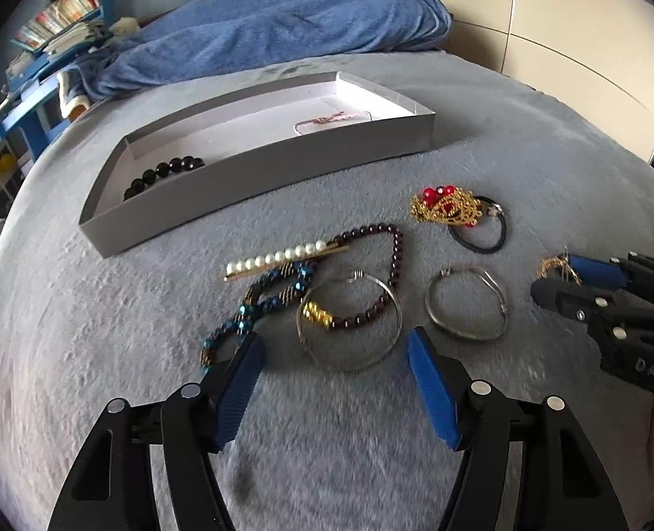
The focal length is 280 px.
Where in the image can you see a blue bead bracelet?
(257, 302)

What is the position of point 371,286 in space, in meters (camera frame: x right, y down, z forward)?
(0.023, 0.010, 0.138)

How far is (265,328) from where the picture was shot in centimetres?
12.5

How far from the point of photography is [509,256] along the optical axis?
0.145 metres

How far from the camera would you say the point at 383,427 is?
0.094m

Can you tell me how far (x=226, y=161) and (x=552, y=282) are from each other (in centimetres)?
20.6

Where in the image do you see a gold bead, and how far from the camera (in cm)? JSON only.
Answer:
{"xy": [318, 315], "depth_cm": 12.4}

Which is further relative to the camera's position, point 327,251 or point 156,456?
point 327,251

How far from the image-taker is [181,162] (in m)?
0.214

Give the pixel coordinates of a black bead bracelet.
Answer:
(165, 174)

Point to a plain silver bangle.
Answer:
(467,335)

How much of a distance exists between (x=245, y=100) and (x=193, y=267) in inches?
9.61

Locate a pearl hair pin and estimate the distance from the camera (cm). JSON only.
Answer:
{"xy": [279, 255], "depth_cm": 14.7}

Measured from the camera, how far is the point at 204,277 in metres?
0.145

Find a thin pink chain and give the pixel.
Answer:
[332, 118]

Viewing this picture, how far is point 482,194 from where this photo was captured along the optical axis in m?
0.184

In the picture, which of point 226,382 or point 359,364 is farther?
point 359,364

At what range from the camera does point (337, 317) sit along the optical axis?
0.124 meters

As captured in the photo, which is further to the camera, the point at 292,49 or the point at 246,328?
the point at 292,49

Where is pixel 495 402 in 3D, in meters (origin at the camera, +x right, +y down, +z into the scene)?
(0.047, 0.039, 0.060)

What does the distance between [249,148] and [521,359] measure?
0.874 feet

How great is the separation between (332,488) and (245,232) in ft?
0.478

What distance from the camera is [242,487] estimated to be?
3.11 inches
